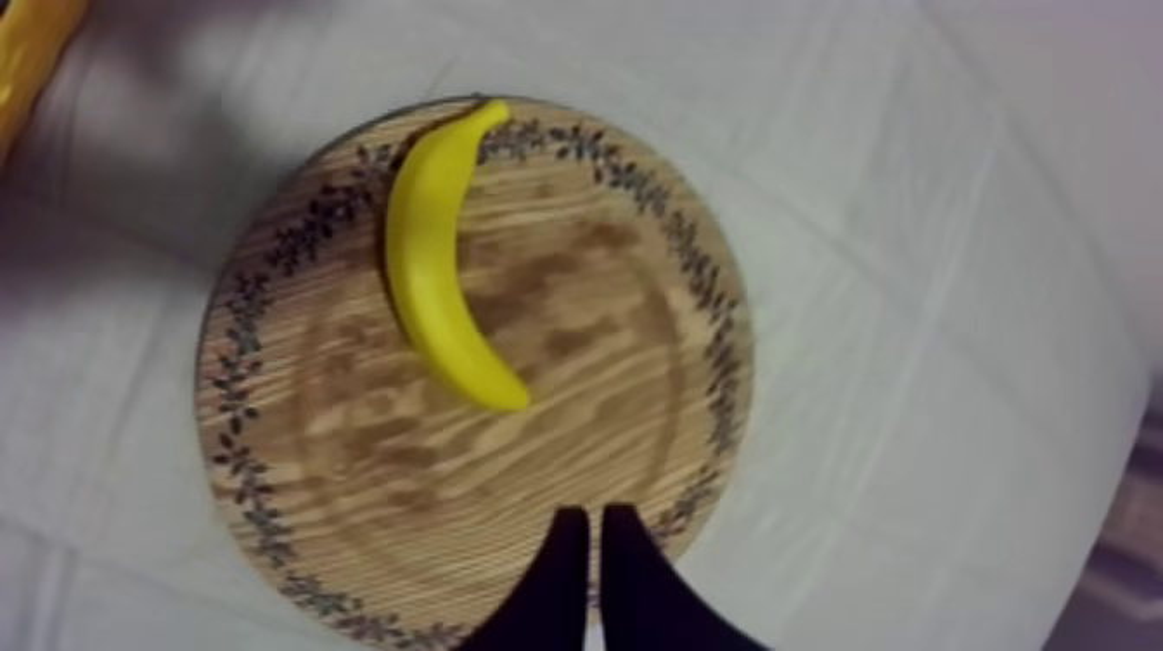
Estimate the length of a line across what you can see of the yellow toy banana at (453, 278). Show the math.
Actual span ≈ 13.1 cm
Edge pixels: (443, 125), (462, 391)
Span in pixels = sqrt((462 - 443)^2 + (391 - 125)^2) = 267 px
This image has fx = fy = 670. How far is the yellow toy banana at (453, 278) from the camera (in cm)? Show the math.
Depth = focal length * actual span / span in pixels = 670 * 13.1 / 267 = 32.9 cm
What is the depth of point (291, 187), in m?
0.293
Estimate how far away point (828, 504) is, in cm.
48.4
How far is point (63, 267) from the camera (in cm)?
26.1
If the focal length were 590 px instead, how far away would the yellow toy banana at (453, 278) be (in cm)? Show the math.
Depth = focal length * actual span / span in pixels = 590 * 13.1 / 267 = 28.9 cm
